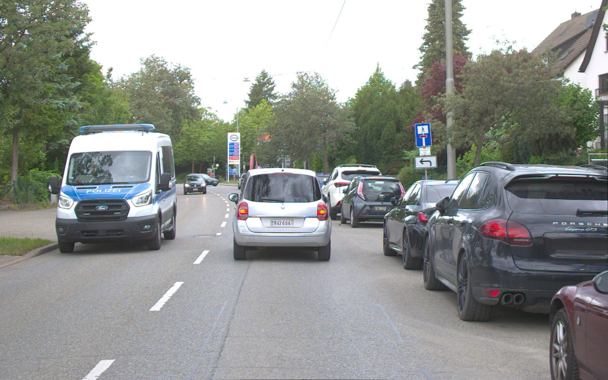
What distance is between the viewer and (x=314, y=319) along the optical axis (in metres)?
11.1

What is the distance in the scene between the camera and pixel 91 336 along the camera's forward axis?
10170 millimetres

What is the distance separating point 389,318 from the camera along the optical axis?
11.3 meters

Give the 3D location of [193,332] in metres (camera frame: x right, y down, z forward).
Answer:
(-1.02, 1.36, 10.21)

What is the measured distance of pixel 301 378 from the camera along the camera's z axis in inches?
315

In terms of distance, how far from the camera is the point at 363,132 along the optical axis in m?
72.4

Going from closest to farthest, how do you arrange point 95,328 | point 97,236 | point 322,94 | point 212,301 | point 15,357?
point 15,357
point 95,328
point 212,301
point 97,236
point 322,94

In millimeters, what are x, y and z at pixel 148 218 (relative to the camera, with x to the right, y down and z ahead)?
(-3010, 623, 21246)

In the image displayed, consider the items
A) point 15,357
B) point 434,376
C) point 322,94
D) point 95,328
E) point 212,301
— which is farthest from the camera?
point 322,94

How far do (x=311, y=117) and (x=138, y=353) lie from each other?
190 ft

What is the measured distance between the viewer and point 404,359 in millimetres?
8905

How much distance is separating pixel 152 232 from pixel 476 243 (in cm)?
1147

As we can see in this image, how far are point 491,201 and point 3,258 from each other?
37.3 ft

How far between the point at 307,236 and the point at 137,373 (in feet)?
30.5

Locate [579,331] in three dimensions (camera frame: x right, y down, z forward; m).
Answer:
(1.78, 0.92, 6.96)

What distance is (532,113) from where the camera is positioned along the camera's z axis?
103 ft

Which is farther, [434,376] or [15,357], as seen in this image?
[15,357]

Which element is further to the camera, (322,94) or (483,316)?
(322,94)

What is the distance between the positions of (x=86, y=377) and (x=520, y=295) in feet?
14.2

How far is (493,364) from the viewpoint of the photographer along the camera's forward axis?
875cm

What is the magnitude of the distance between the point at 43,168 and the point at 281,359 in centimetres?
3965

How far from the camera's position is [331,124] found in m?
66.9

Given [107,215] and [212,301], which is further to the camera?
[107,215]
